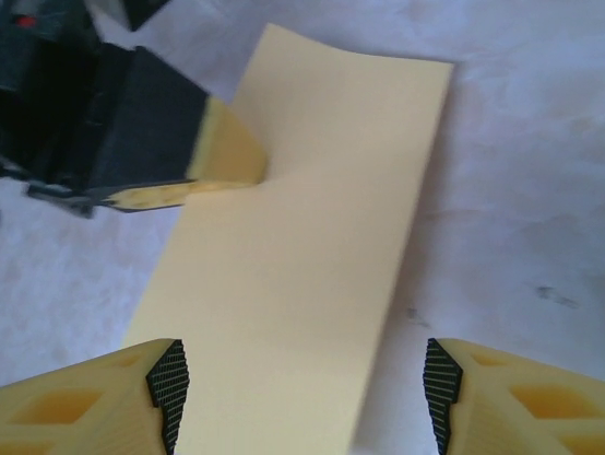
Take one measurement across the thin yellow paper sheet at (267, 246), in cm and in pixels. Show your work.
Actual size ≈ 9.9 cm
Edge pixels: (178, 222), (395, 281)
Size in the image = √((395 - 178)² + (281 - 222)²) = 225 px
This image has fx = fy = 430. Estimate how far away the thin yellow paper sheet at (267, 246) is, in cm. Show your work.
Distance = focal length · actual size / size in the image = 430 · 9.9 / 225 = 18.9 cm
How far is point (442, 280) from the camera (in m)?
0.183
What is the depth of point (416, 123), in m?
0.203
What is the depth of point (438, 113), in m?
0.204
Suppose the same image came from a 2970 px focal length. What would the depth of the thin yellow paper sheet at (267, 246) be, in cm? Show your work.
Distance = focal length · actual size / size in the image = 2970 · 9.9 / 225 = 130.7 cm
